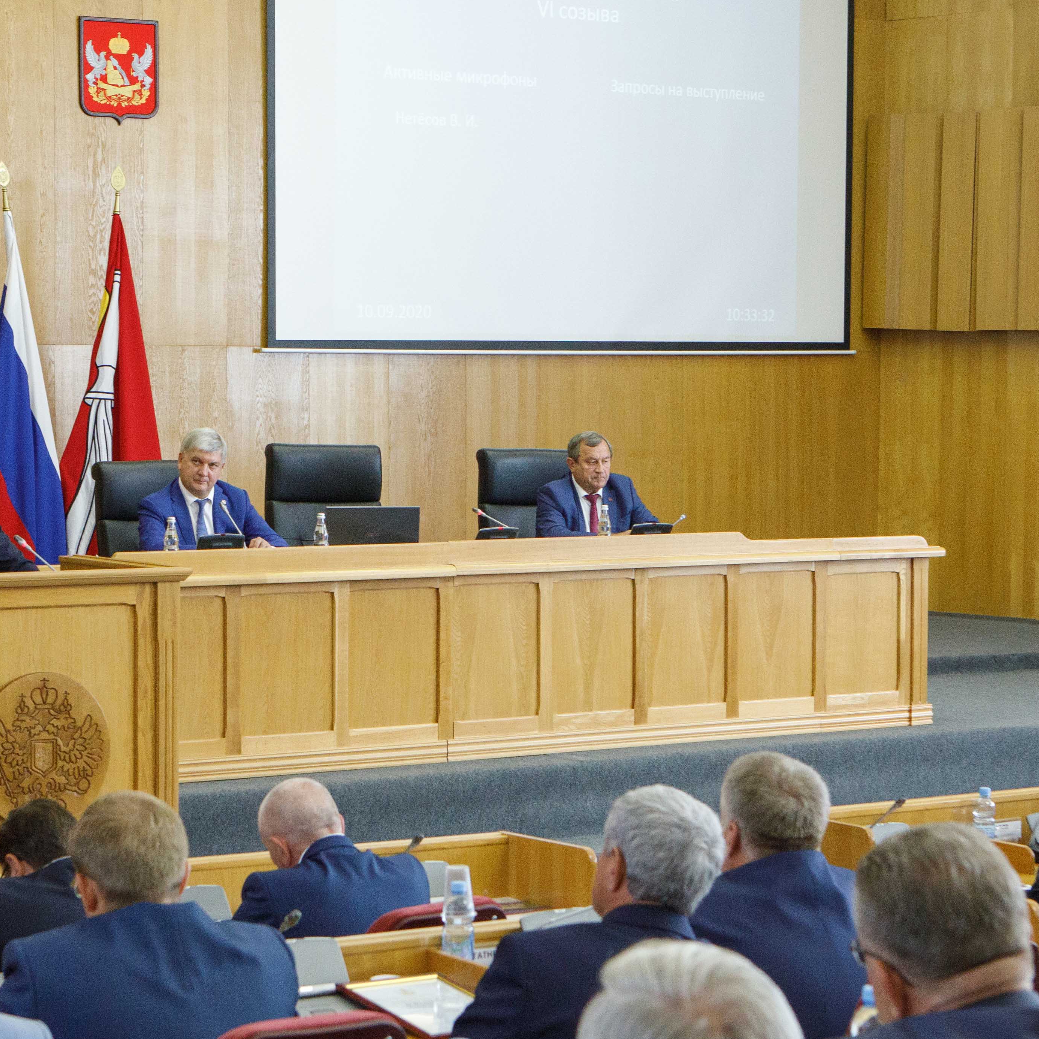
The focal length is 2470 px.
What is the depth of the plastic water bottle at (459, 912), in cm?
446.1
